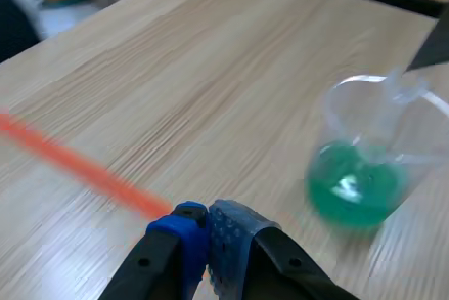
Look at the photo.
For a person facing the camera, which one is on their left, the measuring cup or the strip? The measuring cup
Putting the strip and the measuring cup in a lunchbox without changing their sideways order in the image, on which side does the measuring cup end up: right or left? Right
